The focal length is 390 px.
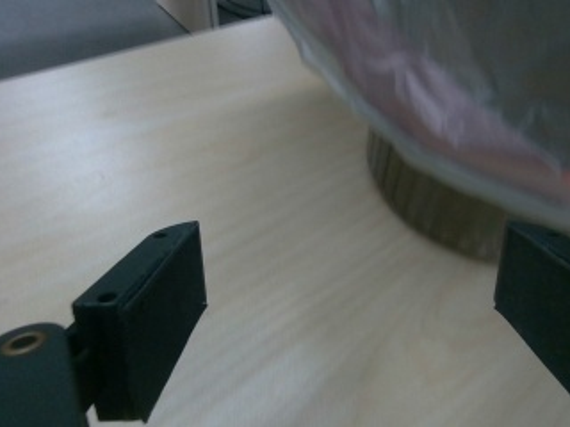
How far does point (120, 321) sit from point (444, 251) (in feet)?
0.64

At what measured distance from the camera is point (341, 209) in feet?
0.78

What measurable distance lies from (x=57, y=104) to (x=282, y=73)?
0.17 metres

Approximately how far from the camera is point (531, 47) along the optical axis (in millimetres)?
132

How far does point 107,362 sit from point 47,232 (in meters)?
0.19

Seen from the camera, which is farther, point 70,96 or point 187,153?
point 70,96

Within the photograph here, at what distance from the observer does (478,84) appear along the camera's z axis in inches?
6.08

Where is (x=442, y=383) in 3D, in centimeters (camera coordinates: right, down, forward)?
(7.3, 7.9, 17.2)

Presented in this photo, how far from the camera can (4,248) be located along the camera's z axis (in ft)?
0.71

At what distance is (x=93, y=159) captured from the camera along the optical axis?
0.862 ft

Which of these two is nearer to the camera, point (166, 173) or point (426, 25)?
point (426, 25)

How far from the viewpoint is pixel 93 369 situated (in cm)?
6.5

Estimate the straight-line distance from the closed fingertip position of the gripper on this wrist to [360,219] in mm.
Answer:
123

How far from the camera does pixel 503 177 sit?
16.3cm

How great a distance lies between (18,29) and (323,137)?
1.94m

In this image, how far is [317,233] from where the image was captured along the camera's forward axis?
226 mm

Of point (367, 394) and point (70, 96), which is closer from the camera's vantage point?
point (367, 394)

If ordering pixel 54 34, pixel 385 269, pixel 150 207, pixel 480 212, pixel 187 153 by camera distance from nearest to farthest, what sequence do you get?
pixel 480 212, pixel 385 269, pixel 150 207, pixel 187 153, pixel 54 34

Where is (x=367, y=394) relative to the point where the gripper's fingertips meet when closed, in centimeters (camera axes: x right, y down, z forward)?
(1.7, 7.3, 5.7)

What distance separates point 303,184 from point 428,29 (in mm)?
121

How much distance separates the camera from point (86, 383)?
0.211ft

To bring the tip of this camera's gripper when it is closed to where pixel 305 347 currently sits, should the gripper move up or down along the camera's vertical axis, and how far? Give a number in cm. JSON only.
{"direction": "down", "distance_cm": 5.6}

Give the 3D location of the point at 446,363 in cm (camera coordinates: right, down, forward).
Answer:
(7.7, 7.2, 17.7)

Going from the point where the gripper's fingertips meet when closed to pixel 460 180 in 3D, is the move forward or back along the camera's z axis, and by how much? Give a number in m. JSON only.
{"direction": "forward", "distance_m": 0.063}

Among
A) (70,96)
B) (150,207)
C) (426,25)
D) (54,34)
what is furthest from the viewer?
(54,34)

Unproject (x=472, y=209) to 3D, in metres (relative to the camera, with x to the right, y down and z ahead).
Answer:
(0.096, -0.002, 0.190)

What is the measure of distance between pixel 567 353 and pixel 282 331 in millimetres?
136
